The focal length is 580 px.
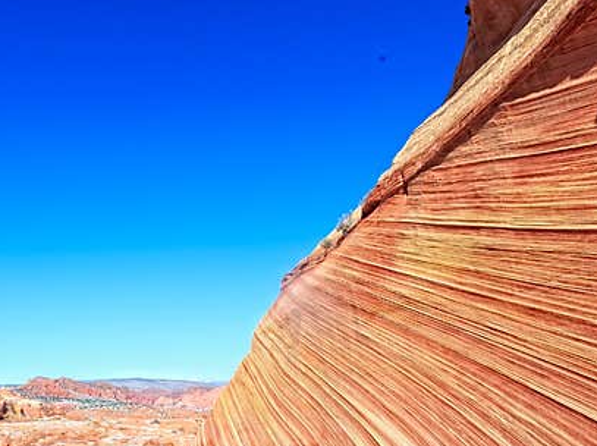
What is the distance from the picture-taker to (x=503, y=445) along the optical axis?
4.24m

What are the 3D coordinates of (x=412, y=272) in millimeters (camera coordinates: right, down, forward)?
(1099, 537, 6169)

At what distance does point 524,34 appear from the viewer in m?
5.67

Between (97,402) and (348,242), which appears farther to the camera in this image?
(97,402)

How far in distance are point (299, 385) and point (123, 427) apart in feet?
74.5

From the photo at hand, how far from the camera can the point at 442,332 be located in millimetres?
5392

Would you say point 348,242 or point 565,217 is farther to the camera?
point 348,242

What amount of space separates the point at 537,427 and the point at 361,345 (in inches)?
110

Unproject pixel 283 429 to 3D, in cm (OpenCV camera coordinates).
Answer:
(-23, 276, 750)

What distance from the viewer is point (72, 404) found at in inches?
1728

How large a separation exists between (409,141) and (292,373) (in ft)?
11.3

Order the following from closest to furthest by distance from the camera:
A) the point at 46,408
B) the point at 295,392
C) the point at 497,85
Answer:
the point at 497,85 → the point at 295,392 → the point at 46,408

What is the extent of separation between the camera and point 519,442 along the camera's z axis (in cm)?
412

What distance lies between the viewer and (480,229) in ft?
17.6

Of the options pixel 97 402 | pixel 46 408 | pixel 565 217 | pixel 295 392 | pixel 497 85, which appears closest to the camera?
pixel 565 217

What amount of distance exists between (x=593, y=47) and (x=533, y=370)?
7.56 ft

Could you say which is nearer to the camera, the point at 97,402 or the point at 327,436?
the point at 327,436

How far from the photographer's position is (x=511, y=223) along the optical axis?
501 centimetres

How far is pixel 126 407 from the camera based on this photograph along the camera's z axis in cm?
4750

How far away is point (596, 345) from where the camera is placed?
3.83 meters

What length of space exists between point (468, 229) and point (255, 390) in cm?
500

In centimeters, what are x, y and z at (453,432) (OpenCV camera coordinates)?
(120, 170, 478)

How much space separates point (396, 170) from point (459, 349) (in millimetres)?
2557
